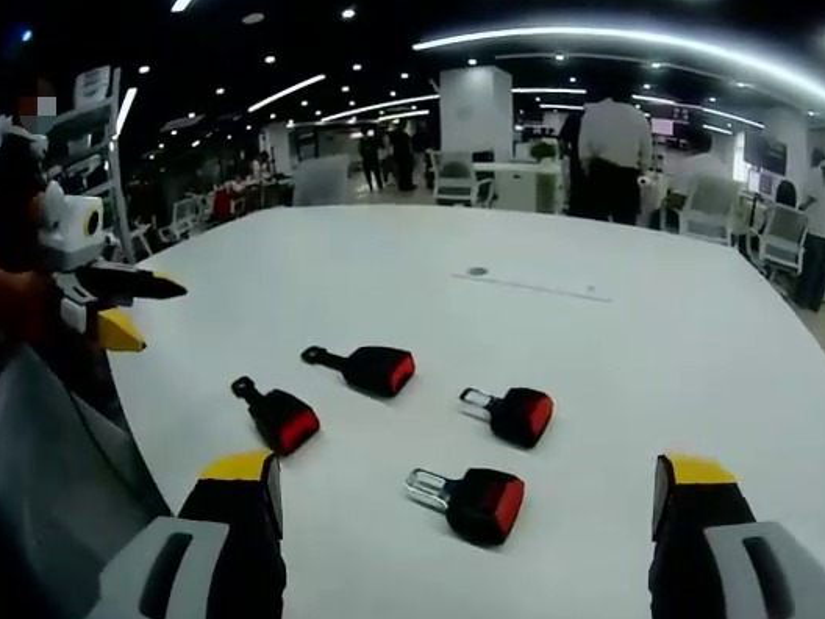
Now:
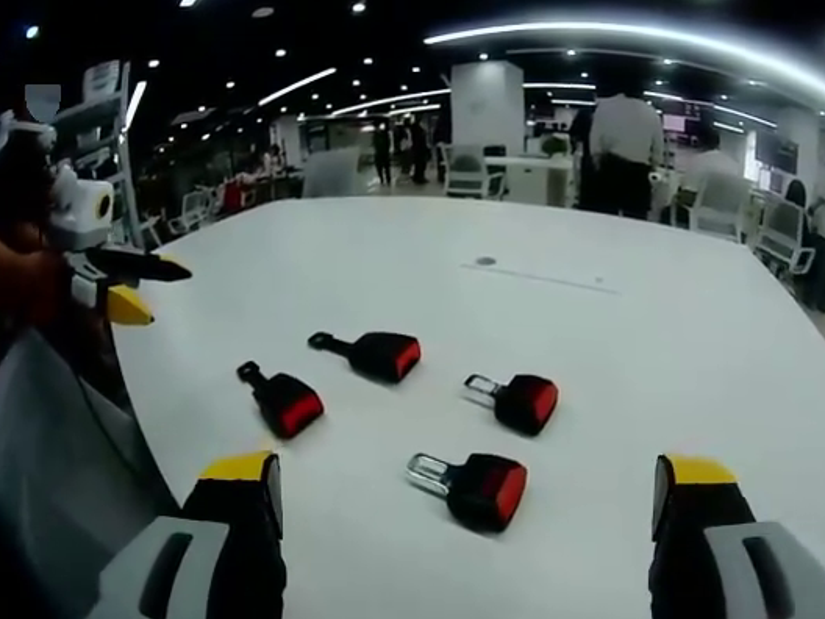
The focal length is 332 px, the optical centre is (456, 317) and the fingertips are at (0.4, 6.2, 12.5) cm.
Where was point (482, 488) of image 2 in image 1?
[480, 502]
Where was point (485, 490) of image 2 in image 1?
[483, 503]
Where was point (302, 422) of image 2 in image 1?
[298, 439]
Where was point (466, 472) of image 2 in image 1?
[464, 486]
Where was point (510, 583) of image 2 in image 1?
[509, 594]
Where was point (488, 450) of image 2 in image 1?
[485, 465]
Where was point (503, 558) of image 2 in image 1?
[502, 570]
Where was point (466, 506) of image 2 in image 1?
[465, 520]
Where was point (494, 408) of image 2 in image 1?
[490, 422]
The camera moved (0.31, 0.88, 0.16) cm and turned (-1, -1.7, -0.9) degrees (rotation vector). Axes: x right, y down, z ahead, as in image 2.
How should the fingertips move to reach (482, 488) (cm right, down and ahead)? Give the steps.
In image 1: (480, 502)
Lens distortion: too large to triangulate
Depth by eye: about 20.7 cm
Right of the camera: about 1.7 cm
Down from the camera: about 11.8 cm
Offset = (right, down, depth) - fingertips = (1.7, 11.8, 20.7) - (0.4, 6.2, 12.5) = (1.3, 5.6, 8.2) cm
Between the fingers? no
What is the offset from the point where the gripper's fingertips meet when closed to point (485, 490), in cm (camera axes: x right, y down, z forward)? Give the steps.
In image 1: (483, 503)
Lens distortion: too large to triangulate
Depth by eye: about 20.5 cm
Right of the camera: about 1.9 cm
Down from the camera: about 11.8 cm
Offset = (right, down, depth) - fingertips = (1.9, 11.8, 20.5) - (0.4, 6.2, 12.5) = (1.5, 5.6, 8.0) cm
Between the fingers? no
